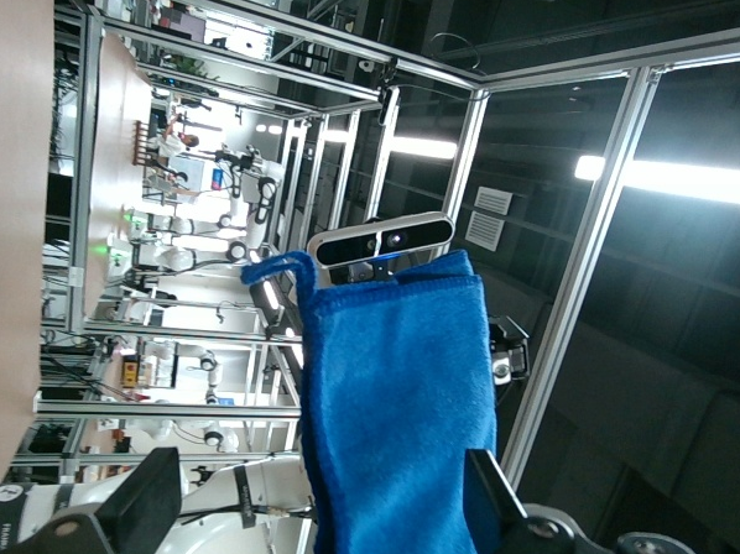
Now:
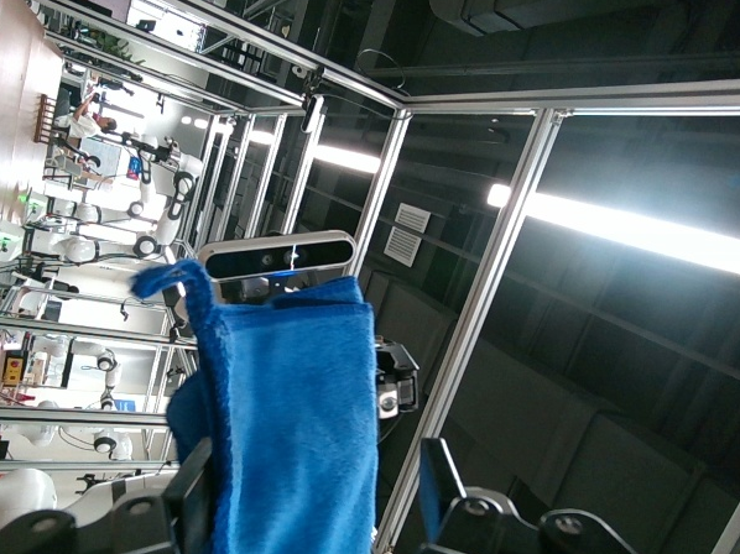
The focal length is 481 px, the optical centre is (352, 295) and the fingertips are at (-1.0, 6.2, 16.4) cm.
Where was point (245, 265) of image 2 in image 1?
[351, 251]
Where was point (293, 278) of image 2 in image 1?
[394, 261]
